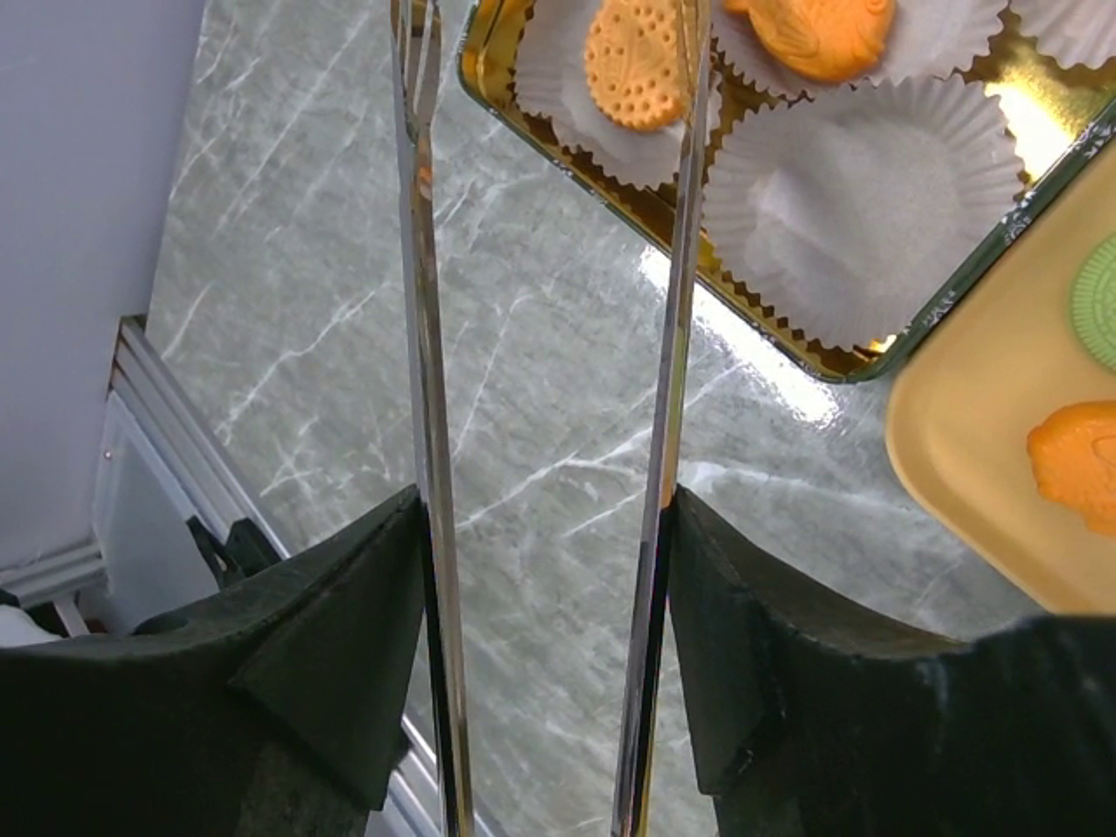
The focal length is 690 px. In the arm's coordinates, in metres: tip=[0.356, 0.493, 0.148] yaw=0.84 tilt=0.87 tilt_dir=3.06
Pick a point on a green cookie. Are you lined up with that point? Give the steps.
Green cookie: at (1090, 304)
Where the gripper would land if lowered vertically: (764, 404)
Gap right in the picture ≈ 0.091 m
Gap up in the picture ≈ 0.040 m
Picture right, in the arm's axes = (cos(yaw), sin(yaw)) = (cos(0.84), sin(0.84)) = (0.667, 0.745)
Picture up, in the arm's axes = (-sin(yaw), cos(yaw)) = (-0.745, 0.667)
Move = gap right × picture right + gap up × picture up = 0.091 × (0.667, 0.745) + 0.040 × (-0.745, 0.667) = (0.031, 0.094) m
Target = tip + move = (0.356, 0.493) + (0.031, 0.094) = (0.387, 0.587) m
Length of the move = √(0.031² + 0.094²) = 0.099 m
Lined up (within 0.02 m)? 0.099 ≥ 0.02, so no
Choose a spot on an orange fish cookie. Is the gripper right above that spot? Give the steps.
Orange fish cookie: at (1071, 449)
Where the gripper would land if lowered vertically: (764, 404)
Gap right in the picture ≈ 0.092 m
Gap up in the picture ≈ 0.002 m
Picture right, in the arm's axes = (cos(yaw), sin(yaw)) = (cos(0.84), sin(0.84)) = (0.667, 0.745)
Picture up, in the arm's axes = (-sin(yaw), cos(yaw)) = (-0.745, 0.667)
Move = gap right × picture right + gap up × picture up = 0.092 × (0.667, 0.745) + 0.002 × (-0.745, 0.667) = (0.060, 0.070) m
Target = tip + move = (0.356, 0.493) + (0.060, 0.070) = (0.416, 0.563) m
Length of the move = √(0.060² + 0.070²) = 0.092 m
Lined up (within 0.02 m)? 0.092 ≥ 0.02, so no
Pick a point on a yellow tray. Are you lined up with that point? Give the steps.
Yellow tray: at (1005, 361)
Where the gripper would land if lowered vertically: (764, 404)
Gap right in the picture ≈ 0.073 m
Gap up in the picture ≈ 0.021 m
Picture right, in the arm's axes = (cos(yaw), sin(yaw)) = (cos(0.84), sin(0.84)) = (0.667, 0.745)
Picture up, in the arm's axes = (-sin(yaw), cos(yaw)) = (-0.745, 0.667)
Move = gap right × picture right + gap up × picture up = 0.073 × (0.667, 0.745) + 0.021 × (-0.745, 0.667) = (0.033, 0.068) m
Target = tip + move = (0.356, 0.493) + (0.033, 0.068) = (0.389, 0.561) m
Length of the move = √(0.033² + 0.068²) = 0.076 m
Lined up (within 0.02 m)? 0.076 ≥ 0.02, so no
